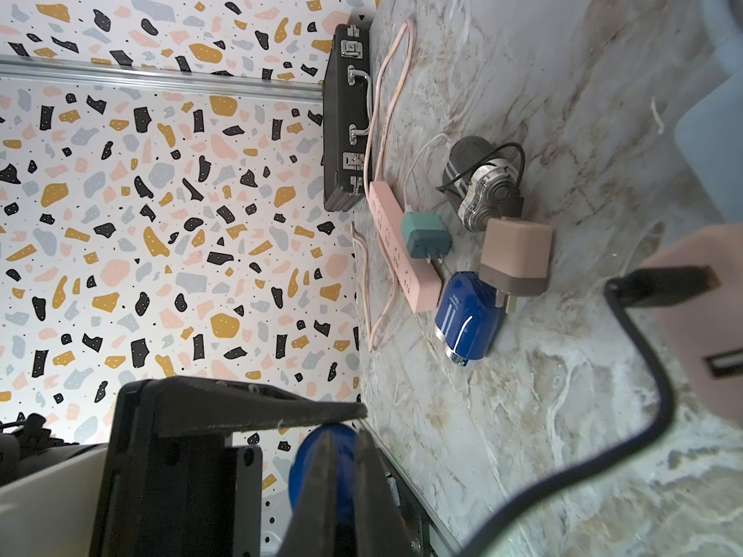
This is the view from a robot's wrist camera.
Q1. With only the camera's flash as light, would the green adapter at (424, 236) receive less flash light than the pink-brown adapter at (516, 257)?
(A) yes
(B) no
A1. (A) yes

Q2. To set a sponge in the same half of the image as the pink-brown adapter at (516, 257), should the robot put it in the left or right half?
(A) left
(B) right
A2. (B) right

